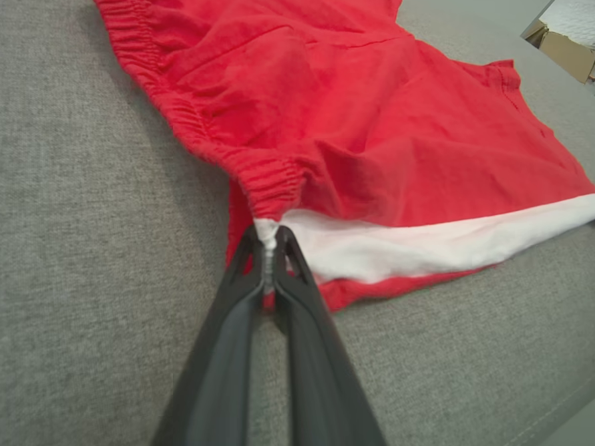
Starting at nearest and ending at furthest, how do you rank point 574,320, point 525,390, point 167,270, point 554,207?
point 167,270 < point 525,390 < point 574,320 < point 554,207

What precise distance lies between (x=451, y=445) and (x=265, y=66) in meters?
0.17

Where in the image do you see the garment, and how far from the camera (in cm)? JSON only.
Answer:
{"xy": [365, 121], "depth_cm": 16.8}

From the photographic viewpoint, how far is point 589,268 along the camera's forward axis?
0.687ft

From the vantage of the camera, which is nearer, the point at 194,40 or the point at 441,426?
the point at 441,426

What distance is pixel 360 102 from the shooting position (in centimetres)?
17.3

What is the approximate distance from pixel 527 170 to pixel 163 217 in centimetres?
21.7

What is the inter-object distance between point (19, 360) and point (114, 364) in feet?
0.08

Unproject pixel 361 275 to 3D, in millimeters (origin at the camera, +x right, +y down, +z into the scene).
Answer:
(25, 21, 134)

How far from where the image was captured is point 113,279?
0.09m

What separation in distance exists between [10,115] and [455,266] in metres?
0.19

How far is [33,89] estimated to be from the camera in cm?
10.8

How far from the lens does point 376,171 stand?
0.14 metres

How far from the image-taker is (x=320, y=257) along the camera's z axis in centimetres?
12.7

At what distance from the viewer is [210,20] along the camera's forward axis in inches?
6.35

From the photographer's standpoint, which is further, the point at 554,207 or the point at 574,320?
the point at 554,207

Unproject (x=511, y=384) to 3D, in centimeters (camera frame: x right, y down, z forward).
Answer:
(8.8, 6.7, 14.3)

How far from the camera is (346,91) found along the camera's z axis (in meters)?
0.18
